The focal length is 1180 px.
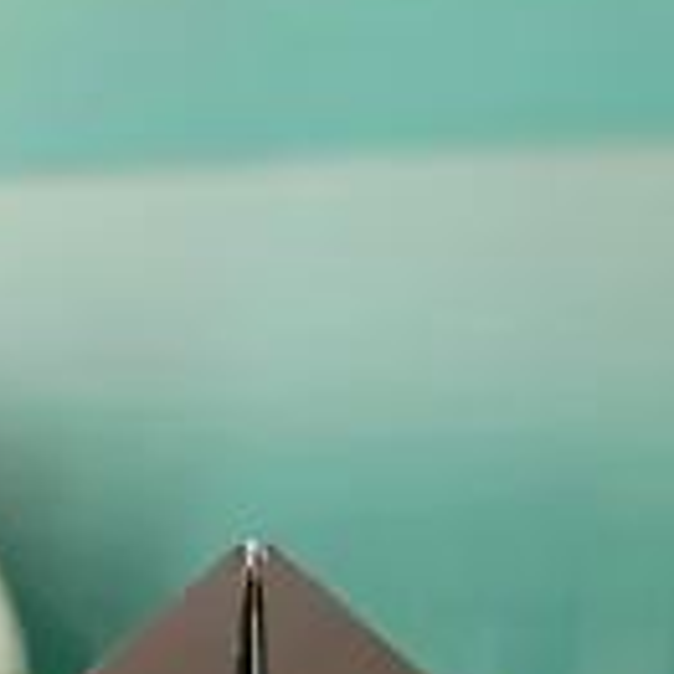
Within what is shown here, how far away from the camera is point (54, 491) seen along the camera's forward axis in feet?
2.16

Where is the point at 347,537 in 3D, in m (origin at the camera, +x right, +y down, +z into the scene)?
(0.005, 0.100, 0.590)

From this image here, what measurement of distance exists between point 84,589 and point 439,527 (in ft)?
0.63

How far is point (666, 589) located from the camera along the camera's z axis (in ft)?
1.76

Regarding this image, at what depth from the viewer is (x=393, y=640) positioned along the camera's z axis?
0.56m

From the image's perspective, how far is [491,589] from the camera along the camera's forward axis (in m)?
0.56

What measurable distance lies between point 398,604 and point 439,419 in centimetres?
10.4

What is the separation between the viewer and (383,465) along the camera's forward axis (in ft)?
2.00

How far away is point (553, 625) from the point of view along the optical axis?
53.9cm

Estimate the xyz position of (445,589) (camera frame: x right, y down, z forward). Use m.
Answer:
(0.051, 0.119, 0.562)

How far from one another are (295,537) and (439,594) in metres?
0.08

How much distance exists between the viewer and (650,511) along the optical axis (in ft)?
1.83

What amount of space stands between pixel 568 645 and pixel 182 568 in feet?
0.65

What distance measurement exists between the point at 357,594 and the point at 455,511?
0.06 m

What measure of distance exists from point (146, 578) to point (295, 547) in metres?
0.08

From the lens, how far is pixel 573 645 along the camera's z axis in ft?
1.74

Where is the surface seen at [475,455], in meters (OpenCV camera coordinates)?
(0.069, 0.059, 0.599)

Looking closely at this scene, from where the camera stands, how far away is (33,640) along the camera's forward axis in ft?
1.98
